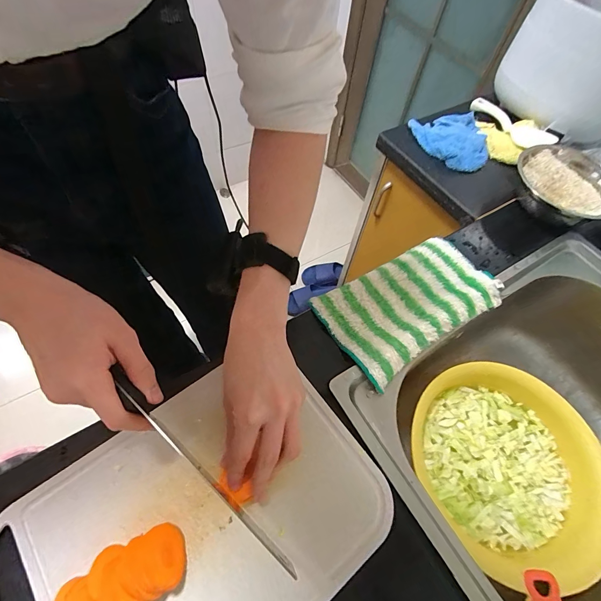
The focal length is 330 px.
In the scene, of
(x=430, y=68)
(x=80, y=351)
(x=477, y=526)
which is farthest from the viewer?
(x=430, y=68)

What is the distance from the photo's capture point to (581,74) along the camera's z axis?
593 mm

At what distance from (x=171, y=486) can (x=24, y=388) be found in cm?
144.0

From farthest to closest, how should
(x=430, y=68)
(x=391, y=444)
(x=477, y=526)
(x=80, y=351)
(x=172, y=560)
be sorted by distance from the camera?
(x=430, y=68) > (x=477, y=526) > (x=391, y=444) > (x=172, y=560) > (x=80, y=351)

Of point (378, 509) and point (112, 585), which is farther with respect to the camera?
point (378, 509)

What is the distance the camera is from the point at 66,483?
323mm

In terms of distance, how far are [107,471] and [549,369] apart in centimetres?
73.4

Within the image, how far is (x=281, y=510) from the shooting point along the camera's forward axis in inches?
12.75

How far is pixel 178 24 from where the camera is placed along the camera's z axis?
0.38 meters

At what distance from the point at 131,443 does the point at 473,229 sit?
0.57 m

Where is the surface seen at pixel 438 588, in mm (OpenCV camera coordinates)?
(128, 267, 306)

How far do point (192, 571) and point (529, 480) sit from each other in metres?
0.47

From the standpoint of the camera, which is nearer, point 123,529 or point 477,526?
point 123,529

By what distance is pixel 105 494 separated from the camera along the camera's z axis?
32.1 centimetres

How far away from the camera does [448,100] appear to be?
3.616 feet

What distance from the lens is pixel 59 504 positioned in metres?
0.31

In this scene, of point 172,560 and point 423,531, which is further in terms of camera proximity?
point 423,531

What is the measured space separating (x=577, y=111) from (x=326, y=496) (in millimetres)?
791

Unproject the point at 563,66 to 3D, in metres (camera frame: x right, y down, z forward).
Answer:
(0.484, -0.430, 0.608)

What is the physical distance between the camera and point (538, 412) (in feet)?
1.75

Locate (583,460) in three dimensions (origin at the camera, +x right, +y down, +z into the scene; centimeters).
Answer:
(41.2, 23.4, 48.1)

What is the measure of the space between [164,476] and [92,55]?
41.6 centimetres

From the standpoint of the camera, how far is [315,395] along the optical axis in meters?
0.38
